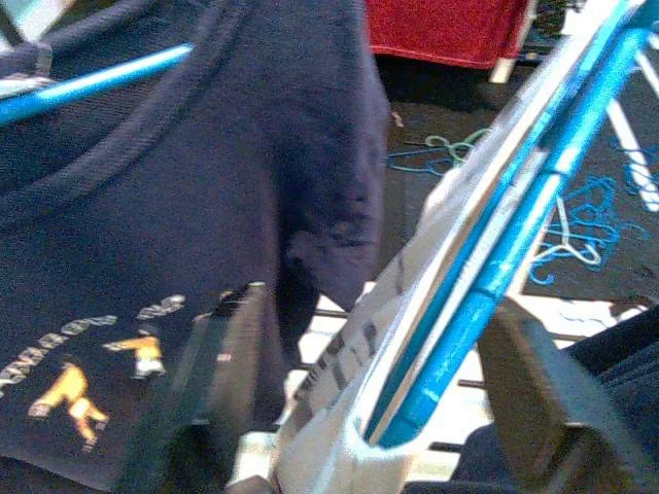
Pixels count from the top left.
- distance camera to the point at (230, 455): 3 inches
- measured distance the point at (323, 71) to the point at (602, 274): 42 inches
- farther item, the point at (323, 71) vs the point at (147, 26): the point at (323, 71)
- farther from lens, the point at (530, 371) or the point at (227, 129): the point at (227, 129)
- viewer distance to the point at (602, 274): 40 inches
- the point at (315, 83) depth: 8 inches
